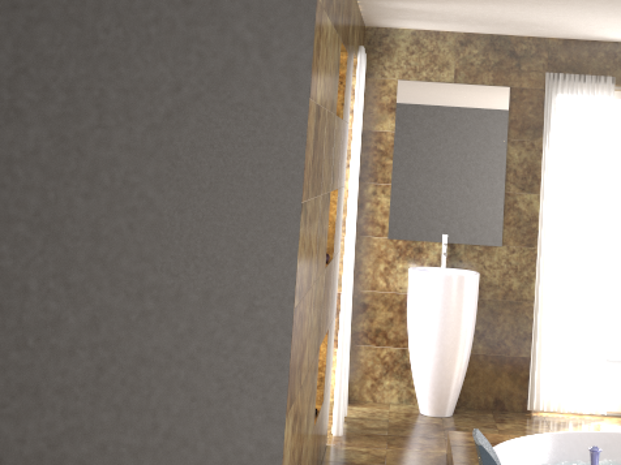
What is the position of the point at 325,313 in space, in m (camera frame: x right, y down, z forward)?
(0.08, 0.38, 5.66)

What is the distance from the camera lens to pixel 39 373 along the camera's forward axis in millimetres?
4051

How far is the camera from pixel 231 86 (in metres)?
3.94

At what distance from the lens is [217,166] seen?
396 centimetres

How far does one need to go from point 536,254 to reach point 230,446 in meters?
4.10

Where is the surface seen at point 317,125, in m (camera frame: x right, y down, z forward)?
(0.03, -0.41, 4.33)

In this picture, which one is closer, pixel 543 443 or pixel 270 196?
pixel 270 196

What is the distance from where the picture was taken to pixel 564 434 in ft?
20.6

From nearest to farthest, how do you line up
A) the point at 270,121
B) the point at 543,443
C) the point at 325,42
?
the point at 270,121
the point at 325,42
the point at 543,443

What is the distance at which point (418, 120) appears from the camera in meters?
7.67

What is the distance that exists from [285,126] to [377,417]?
12.5 feet

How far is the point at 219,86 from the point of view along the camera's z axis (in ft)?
12.9

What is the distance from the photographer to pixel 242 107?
3938 mm

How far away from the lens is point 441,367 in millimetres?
7364

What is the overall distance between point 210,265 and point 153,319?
0.87ft

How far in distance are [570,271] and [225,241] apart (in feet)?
13.8

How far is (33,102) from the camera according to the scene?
3996 mm

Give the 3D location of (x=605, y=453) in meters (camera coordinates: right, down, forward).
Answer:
(1.58, 1.16, 6.29)

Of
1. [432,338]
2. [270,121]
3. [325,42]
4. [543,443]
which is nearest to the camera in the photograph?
[270,121]

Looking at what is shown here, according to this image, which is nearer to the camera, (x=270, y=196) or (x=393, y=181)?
(x=270, y=196)

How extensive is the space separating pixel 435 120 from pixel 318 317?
280 centimetres

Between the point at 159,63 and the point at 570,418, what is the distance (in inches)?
183

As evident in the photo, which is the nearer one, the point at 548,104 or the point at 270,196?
the point at 270,196
